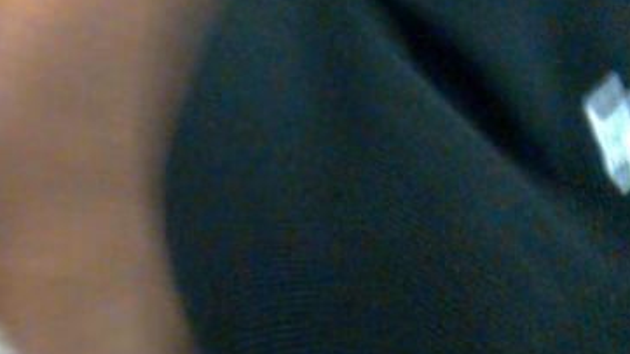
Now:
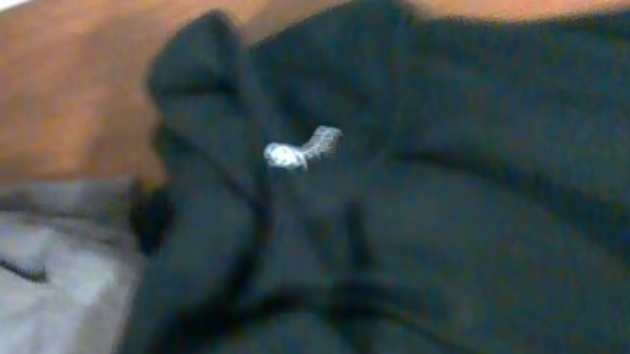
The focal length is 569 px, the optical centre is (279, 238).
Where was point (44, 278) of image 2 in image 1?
out of view
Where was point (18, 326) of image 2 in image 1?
out of view
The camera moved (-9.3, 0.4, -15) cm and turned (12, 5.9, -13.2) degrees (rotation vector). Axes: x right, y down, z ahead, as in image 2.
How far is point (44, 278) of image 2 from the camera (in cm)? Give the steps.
In image 1: out of view, so can't triangulate
Depth by eye: about 26.1 cm
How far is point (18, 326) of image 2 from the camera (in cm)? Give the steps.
In image 1: out of view, so can't triangulate
Depth by eye: about 27.5 cm
